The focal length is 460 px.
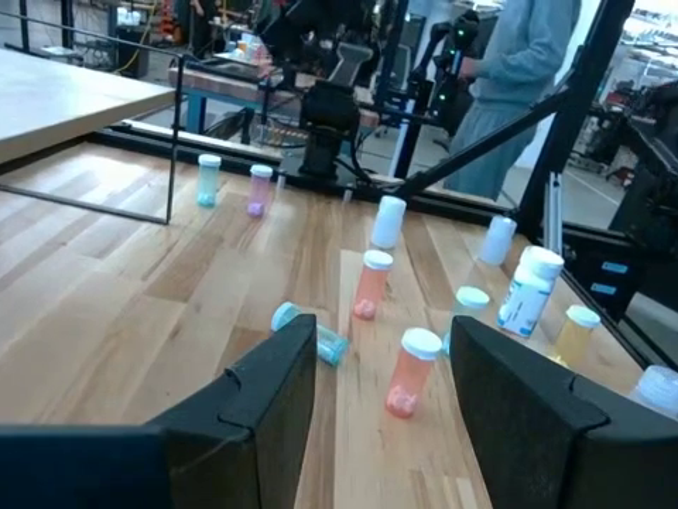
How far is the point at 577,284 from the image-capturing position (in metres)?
0.614

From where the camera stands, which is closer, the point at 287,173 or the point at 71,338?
the point at 71,338

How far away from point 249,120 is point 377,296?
6.692 ft

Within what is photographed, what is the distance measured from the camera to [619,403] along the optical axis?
6.4 centimetres

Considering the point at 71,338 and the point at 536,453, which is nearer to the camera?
the point at 536,453

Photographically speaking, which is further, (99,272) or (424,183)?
(424,183)

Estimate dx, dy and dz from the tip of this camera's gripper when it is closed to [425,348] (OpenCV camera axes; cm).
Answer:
(4.5, 4.2, 19.2)

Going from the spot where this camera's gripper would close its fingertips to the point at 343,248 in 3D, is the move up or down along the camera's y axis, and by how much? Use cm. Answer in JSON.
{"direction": "up", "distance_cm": 2.8}

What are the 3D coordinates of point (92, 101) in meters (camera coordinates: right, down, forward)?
(-0.183, -0.114, 0.343)

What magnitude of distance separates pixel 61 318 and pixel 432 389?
0.289m

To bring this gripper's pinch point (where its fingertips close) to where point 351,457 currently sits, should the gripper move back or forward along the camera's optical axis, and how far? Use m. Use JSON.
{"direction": "forward", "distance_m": 0.177}

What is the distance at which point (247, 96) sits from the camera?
173.1 cm

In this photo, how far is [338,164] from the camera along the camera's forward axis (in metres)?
0.765

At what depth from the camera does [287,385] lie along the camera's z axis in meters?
0.073

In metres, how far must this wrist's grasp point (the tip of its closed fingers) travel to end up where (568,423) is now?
0.053

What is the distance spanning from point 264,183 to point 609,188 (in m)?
4.170

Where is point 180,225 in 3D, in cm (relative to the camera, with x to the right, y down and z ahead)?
(-18.1, -3.3, 52.7)

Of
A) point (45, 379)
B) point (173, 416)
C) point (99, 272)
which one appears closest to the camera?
point (173, 416)

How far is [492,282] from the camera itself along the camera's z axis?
0.569 metres

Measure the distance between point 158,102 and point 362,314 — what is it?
273 millimetres

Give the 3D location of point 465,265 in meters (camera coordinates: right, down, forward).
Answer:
(0.168, 0.014, 0.602)

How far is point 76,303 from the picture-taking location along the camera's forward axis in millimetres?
364

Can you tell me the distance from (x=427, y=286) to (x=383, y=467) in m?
0.267

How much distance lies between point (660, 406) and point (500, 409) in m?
0.331

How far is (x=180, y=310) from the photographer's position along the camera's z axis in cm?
38.4

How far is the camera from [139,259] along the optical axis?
0.442m

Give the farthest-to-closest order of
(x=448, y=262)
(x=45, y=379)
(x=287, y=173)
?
(x=287, y=173) → (x=448, y=262) → (x=45, y=379)
